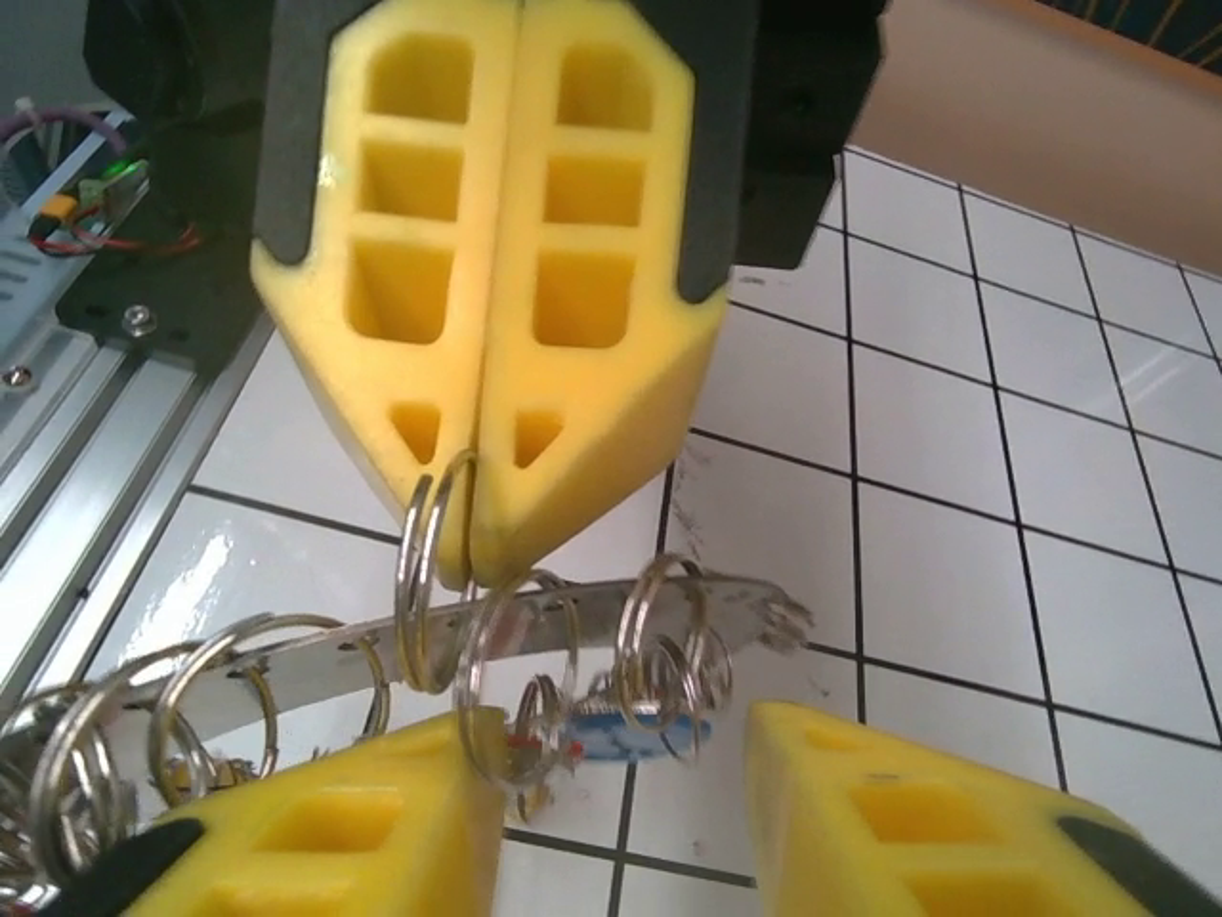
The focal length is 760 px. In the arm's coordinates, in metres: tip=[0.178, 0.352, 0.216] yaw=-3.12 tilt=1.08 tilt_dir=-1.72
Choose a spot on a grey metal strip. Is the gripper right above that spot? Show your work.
Grey metal strip: pixel (596, 608)
Spot straight below the gripper: (447, 890)
Error right in the picture ~ -0.004 m
Error up in the picture ~ 0.017 m
Picture right, in the arm's axes = (cos(yaw), sin(yaw)) = (cos(-3.12), sin(-3.12)) = (-1.000, -0.022)
Picture up, in the arm's axes = (-sin(yaw), cos(yaw)) = (0.022, -1.000)
Move = error right * picture right + error up * picture up = -0.004 * (-1.000, -0.022) + 0.017 * (0.022, -1.000) = (0.004, -0.017) m
New position = tip + move = (0.178, 0.352) + (0.004, -0.017) = (0.182, 0.335) m
Length of the move = sqrt(0.004**2 + (-0.017)**2) = 0.017 m
Lined up (within 0.02 m)? 0.017 < 0.02, so yes
